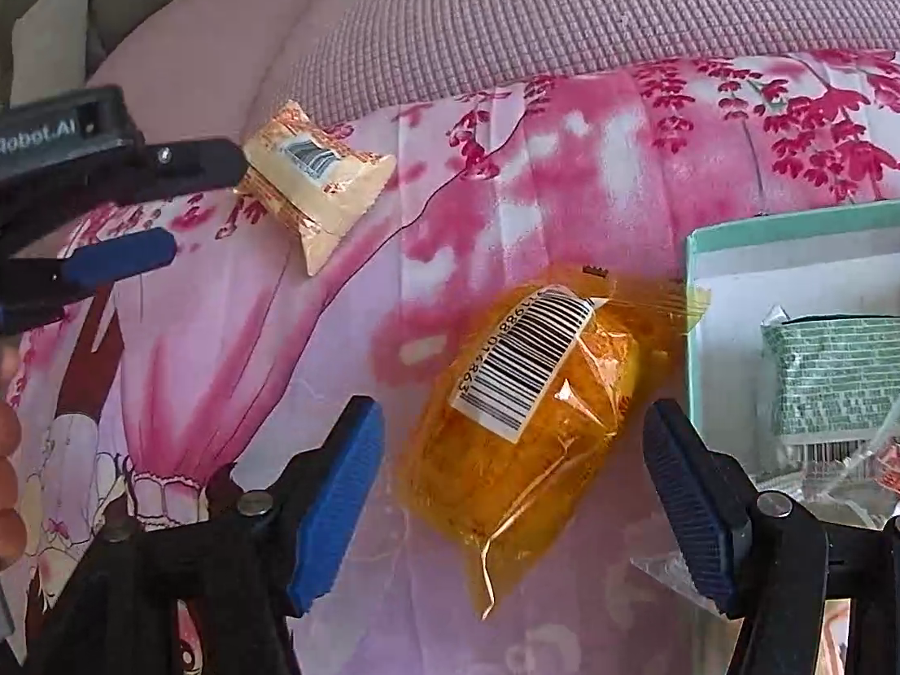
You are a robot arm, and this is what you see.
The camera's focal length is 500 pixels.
Q1. What's the range from the camera to the orange packet located at (533, 431)?
A1. 0.129m

Q2. width of the orange packet located at (533, 431)?
A2. 0.053m

